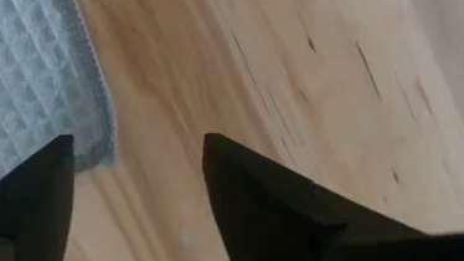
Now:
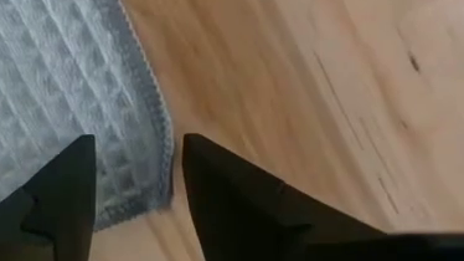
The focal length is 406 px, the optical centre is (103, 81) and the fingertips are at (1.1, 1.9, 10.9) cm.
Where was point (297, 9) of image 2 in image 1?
out of view
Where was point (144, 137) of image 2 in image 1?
[86, 104]
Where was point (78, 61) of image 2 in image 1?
[32, 36]
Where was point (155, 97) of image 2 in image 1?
[95, 70]
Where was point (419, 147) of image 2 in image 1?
[314, 113]
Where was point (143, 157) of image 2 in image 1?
[86, 121]
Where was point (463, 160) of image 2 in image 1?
[347, 125]
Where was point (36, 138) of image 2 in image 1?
out of view
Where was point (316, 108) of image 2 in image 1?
[233, 80]
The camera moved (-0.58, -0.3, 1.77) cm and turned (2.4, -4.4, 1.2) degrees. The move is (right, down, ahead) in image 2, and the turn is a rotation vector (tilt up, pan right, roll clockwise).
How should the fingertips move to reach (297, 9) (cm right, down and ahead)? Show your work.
Match in image 1: out of view, so can't triangulate
Depth ≈ 10.4 cm
Right of the camera = (x - centre x) × depth / focal length = (297 - 103) × 10.4 / 406 = 5.0 cm
Down from the camera = (y - centre y) × depth / focal length = (9 - 81) × 10.4 / 406 = -1.8 cm
From the fingertips = (right, down, depth) - fingertips = (5.0, -1.8, 10.4) - (1.1, 1.9, 10.9) = (3.9, -3.7, -0.5) cm
Between the fingers? no
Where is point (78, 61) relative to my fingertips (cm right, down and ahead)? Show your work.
Match in image 1: (32, 36)
Lens distortion: small
With the camera's turn undone = (32, 36) rotated by (-2.4, 4.4, -1.2) degrees = (63, 55)
Parallax in x = 63 - 78 = -15 px
Pixels from centre = 63 - 103 = -40 px
Depth = (focal length × move right - pixels from centre × move ahead) / parallax = (406 × (-0.58) - (-40) × 1.77) / (-15) = (-235.48 - (-70.8)) / (-15) = -164.68 / (-15) = 11.0 cm
Right of the camera = (x - centre x) × depth / focal length = (78 - 103) × 11.0 / 406 = -0.7 cm
Down from the camera = (y - centre y) × depth / focal length = (61 - 81) × 11.0 / 406 = -0.5 cm
From the fingertips = (right, down, depth) - fingertips = (-0.7, -0.5, 11.0) - (1.1, 1.9, 10.9) = (-1.8, -2.4, 0.1) cm
Between the fingers? no
